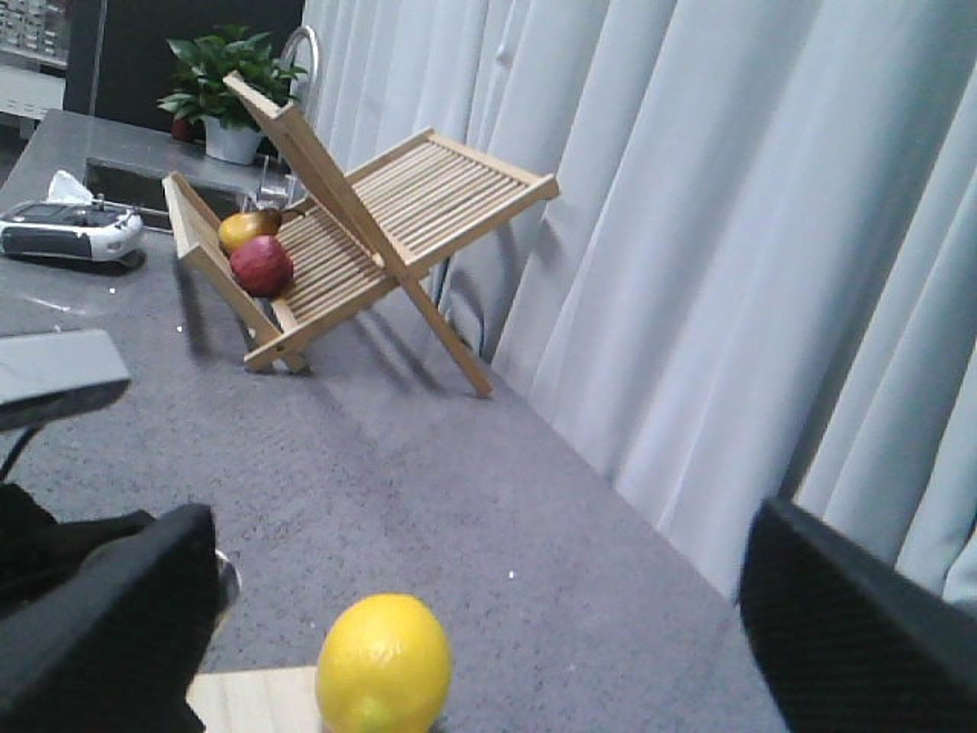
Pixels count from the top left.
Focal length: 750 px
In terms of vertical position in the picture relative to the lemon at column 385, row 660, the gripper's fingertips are further up.
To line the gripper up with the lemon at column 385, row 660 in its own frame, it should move 4.7cm left and 18.0cm down.
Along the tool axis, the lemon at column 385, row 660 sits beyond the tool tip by 17.1cm.
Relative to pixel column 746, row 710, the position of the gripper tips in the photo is higher.
